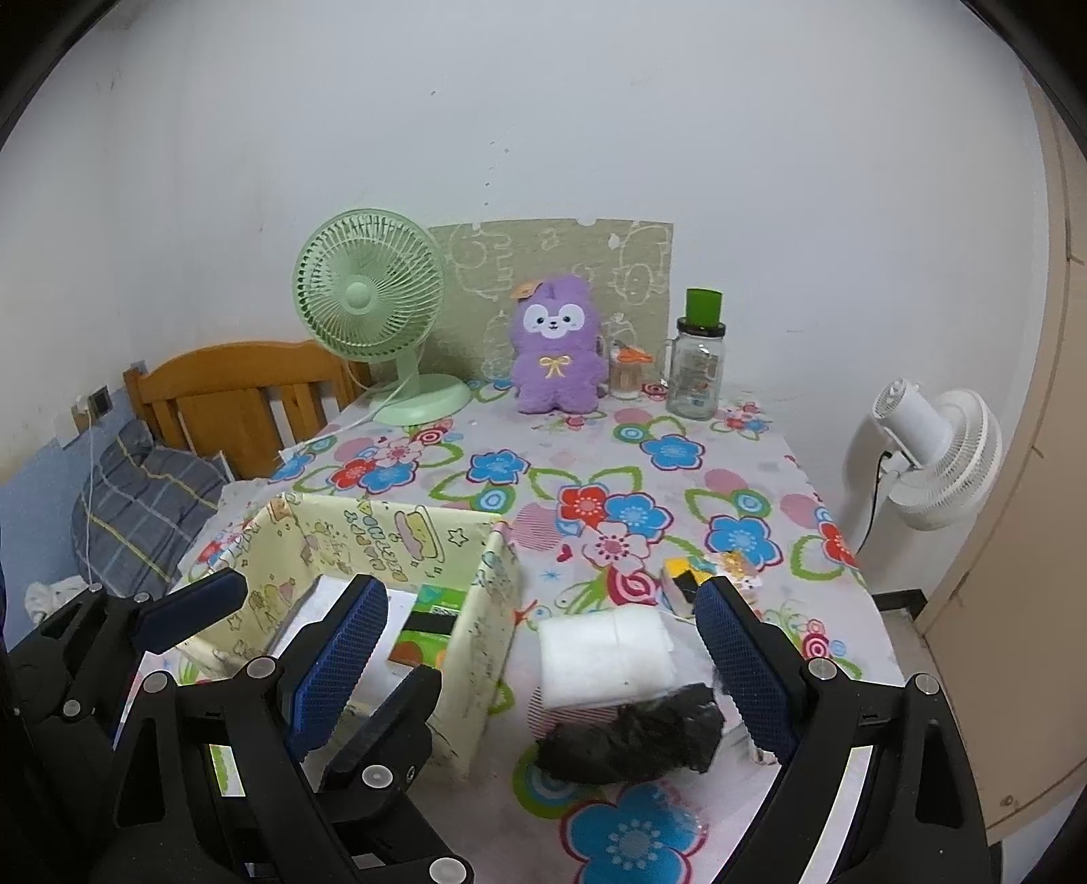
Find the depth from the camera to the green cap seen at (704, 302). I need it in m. 0.502 metres
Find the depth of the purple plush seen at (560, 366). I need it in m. 0.582 metres
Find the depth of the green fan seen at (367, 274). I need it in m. 0.448 metres
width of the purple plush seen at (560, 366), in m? 0.122 metres
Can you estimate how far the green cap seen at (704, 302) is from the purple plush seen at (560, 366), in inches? 8.7 inches
